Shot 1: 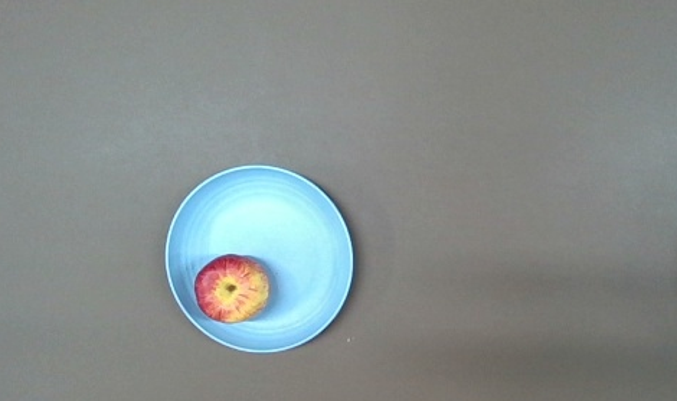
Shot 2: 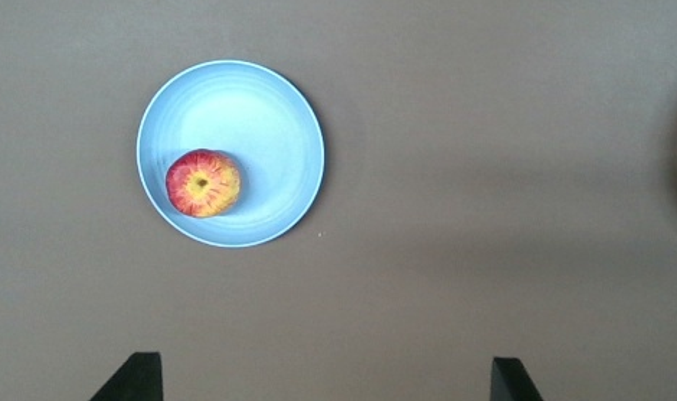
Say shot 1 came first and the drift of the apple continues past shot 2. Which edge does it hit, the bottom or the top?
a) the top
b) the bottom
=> a)
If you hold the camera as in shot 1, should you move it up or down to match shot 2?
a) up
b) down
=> b)
